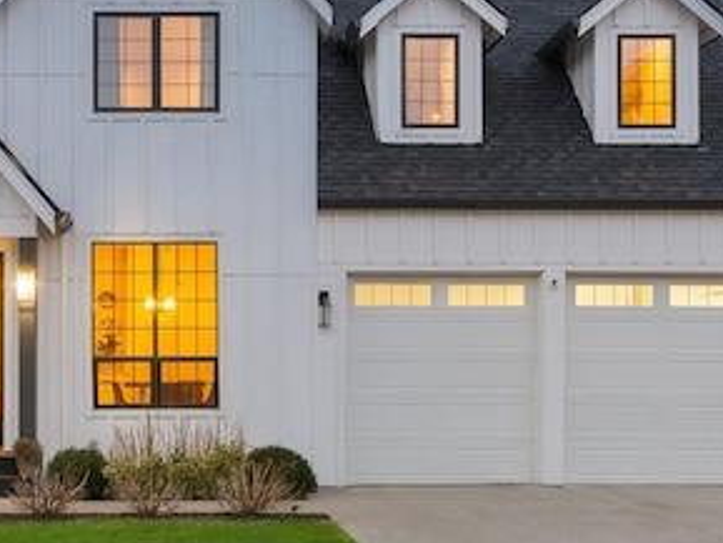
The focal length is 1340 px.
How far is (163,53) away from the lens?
1663 centimetres

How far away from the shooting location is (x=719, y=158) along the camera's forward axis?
17872mm

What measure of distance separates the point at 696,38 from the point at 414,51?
146 inches

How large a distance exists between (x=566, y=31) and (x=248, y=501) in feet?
26.2

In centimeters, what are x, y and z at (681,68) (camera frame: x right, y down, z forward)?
(419, -268, 1803)

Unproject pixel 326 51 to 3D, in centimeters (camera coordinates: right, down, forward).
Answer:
(-49, -307, 1860)

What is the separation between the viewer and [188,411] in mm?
16534

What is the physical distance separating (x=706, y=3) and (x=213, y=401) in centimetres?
813

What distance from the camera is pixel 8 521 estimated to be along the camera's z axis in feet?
44.2

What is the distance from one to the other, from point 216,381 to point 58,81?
424 cm

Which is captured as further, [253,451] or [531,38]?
[531,38]

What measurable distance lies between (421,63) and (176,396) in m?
5.39

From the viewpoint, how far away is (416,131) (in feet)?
57.8

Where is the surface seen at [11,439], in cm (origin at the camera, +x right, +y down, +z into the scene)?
(-433, 208, 1633)

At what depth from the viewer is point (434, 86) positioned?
17.8 m

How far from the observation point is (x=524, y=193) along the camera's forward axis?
17.1 m

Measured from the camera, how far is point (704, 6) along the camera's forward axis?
17.6 m

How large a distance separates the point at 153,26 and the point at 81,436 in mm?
5193

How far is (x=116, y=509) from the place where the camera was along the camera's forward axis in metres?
14.2
